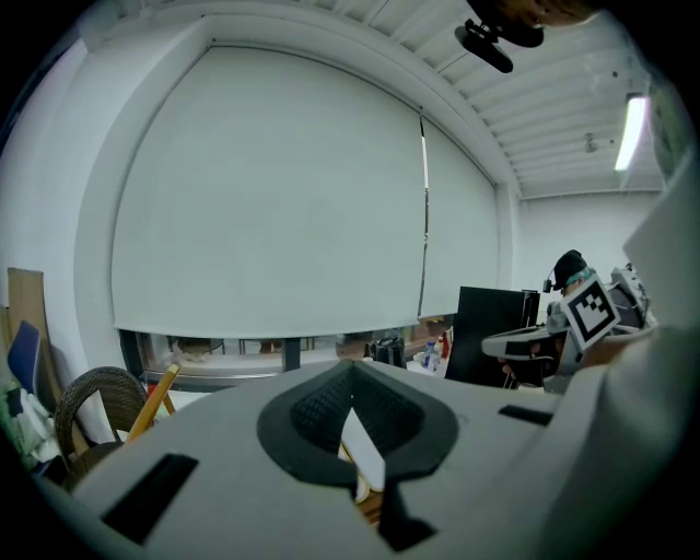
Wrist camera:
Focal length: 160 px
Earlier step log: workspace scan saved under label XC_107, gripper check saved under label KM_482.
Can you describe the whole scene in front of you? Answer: I'm looking through a fisheye lens at a white-walled room with large pale blinds pulled most of the way down over the windows. A dark gripper is in the foreground, with a woven-backed chair to the left and a dark upright panel to the right. Further right is a device carrying a black-and-white square marker, and a bright strip light hangs from the ribbed ceiling.
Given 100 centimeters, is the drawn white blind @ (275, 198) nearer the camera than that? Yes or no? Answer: Yes
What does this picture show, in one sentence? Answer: It shows a wide fisheye view past a dark gripper into a white room with big lowered blinds, a woven-backed chair and a device bearing a black-and-white marker.
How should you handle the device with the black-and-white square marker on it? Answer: I should hold it by its body and keep the marker uncovered and unscratched so that cameras can still read it.
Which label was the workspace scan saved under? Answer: The workspace scan was saved under label XC_107.
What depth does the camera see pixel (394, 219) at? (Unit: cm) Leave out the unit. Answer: 96
